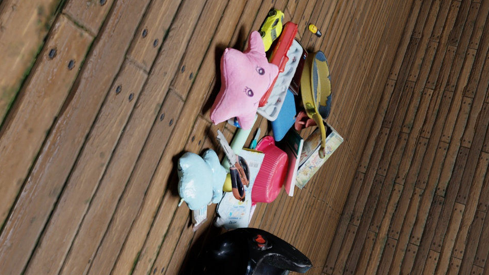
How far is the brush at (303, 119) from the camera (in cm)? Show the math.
Edges: (293, 127), (313, 120)
True size across the line of sight ≈ 6.3 cm
Size in pixels = sqrt((313 - 293)^2 + (127 - 120)^2) = 21 px
Focal length ≈ 470 px
Distance = focal length * true size / size in pixels = 470 * 6.3 / 21 = 141.0 cm
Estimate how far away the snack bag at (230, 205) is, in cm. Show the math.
Edges: (252, 149), (228, 229)
True size across the line of sight ≈ 19.1 cm
Size in pixels = sqrt((252 - 228)^2 + (229 - 149)^2) = 84 px
Distance = focal length * true size / size in pixels = 470 * 19.1 / 84 = 106.9 cm
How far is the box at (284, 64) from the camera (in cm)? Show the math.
Edges: (297, 24), (259, 115)
True size across the line of sight ≈ 22.0 cm
Size in pixels = sqrt((297 - 259)^2 + (115 - 24)^2) = 99 px
Distance = focal length * true size / size in pixels = 470 * 22.0 / 99 = 104.4 cm
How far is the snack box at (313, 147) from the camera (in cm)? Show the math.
Edges: (339, 134), (295, 184)
True size across the line of sight ≈ 19.4 cm
Size in pixels = sqrt((339 - 295)^2 + (184 - 134)^2) = 67 px
Distance = focal length * true size / size in pixels = 470 * 19.4 / 67 = 136.1 cm
